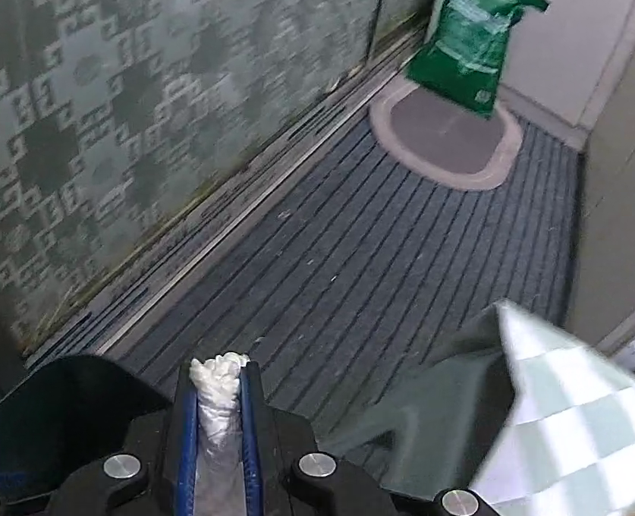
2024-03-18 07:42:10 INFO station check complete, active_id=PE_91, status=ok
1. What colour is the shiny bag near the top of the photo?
Green.
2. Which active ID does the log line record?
The active ID recorded is PE_91.
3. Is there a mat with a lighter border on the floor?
Yes, a rounded mat with a lighter border lies on the floor.
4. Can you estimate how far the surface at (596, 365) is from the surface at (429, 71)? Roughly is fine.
46 inches
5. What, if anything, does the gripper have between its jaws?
It is holding something white and crumpled, like a bunched-up piece of soft material.
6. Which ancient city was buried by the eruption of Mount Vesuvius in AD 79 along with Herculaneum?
Pompeii.
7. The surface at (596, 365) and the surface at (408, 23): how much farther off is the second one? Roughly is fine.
41 inches
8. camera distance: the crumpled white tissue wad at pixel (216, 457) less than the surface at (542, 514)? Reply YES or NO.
YES
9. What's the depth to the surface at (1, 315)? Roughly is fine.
15 inches
